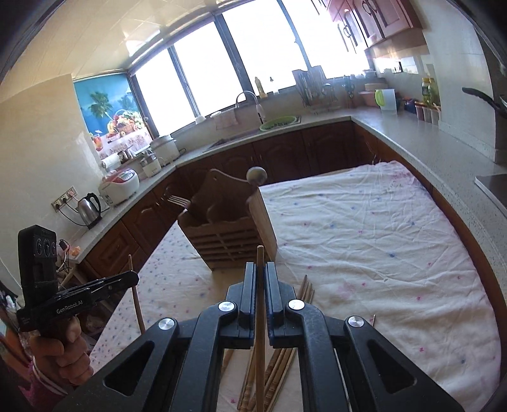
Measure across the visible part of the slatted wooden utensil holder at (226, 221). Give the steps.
Actual span ≈ 18.8 cm
Opposite edges: (207, 173), (239, 266)
Apparent span = √((239 - 207)² + (266 - 173)²) = 98 px
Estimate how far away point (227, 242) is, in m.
0.340
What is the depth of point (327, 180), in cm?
53.7
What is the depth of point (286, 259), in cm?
36.0
